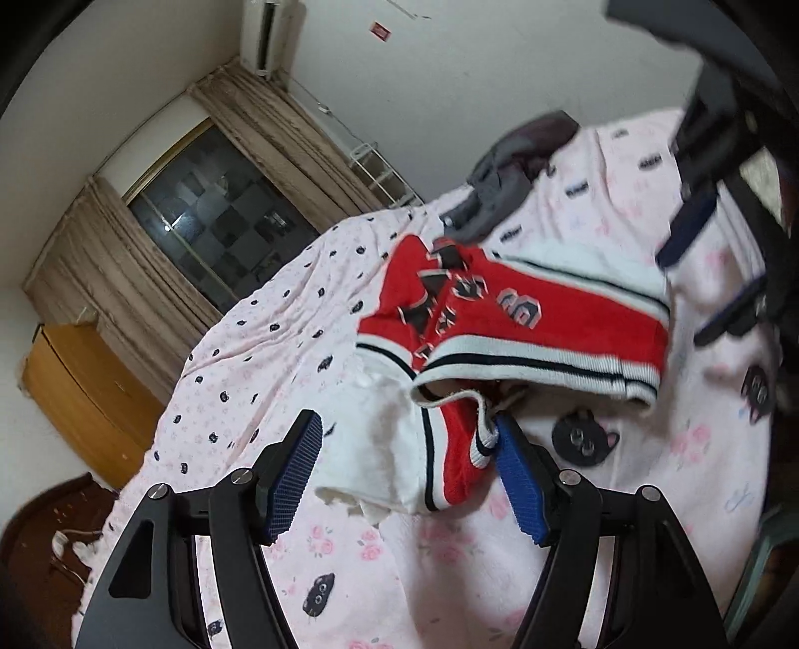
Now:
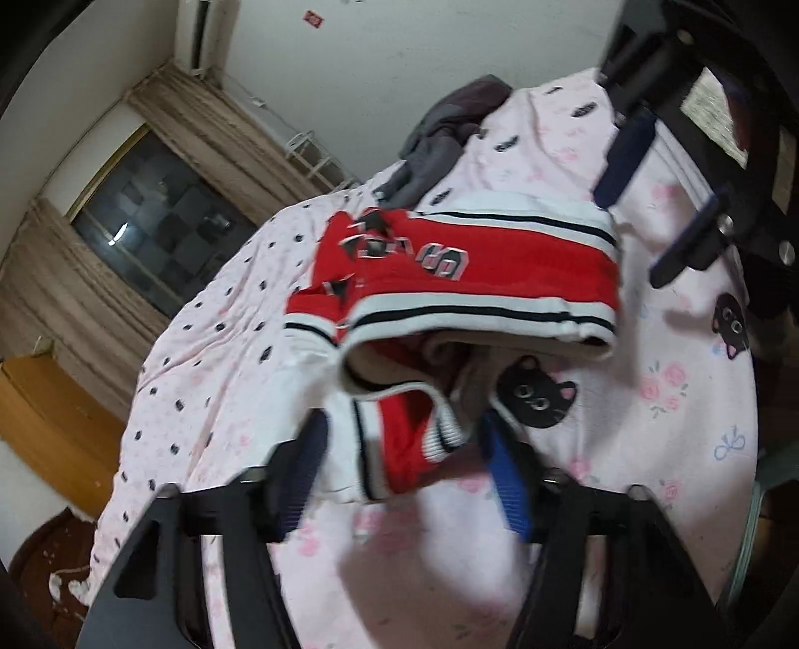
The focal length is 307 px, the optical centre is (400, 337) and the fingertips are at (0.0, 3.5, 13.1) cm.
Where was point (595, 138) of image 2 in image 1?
[658, 194]
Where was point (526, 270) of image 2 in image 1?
[591, 330]
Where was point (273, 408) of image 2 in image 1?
[341, 421]
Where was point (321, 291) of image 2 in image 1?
[396, 317]
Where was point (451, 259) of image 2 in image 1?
[525, 310]
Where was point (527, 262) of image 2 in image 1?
[592, 322]
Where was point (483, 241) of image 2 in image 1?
[555, 296]
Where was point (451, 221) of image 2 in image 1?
[527, 272]
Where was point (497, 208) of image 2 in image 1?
[571, 266]
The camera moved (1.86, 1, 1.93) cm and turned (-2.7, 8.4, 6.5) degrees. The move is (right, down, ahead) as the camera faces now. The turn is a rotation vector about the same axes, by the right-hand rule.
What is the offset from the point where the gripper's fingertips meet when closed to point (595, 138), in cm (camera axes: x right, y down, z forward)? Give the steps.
In image 1: (658, 194)
Lens distortion: too large to triangulate
Depth ≈ 17.1 cm
Right of the camera ≈ 15.7 cm
Down from the camera ≈ -16.2 cm
From the fingertips = (right, down, depth) - fingertips = (15.7, -16.2, 17.1) - (0.0, 3.5, 13.1) = (15.7, -19.7, 4.0) cm
Between the fingers? no
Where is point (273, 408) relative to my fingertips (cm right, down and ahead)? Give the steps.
In image 1: (341, 421)
Lens distortion: too large to triangulate
Depth ≈ 15.1 cm
Right of the camera ≈ -6.8 cm
Down from the camera ≈ 3.8 cm
From the fingertips = (right, down, depth) - fingertips = (-6.8, 3.8, 15.1) - (0.0, 3.5, 13.1) = (-6.8, 0.3, 2.0) cm
Between the fingers? no
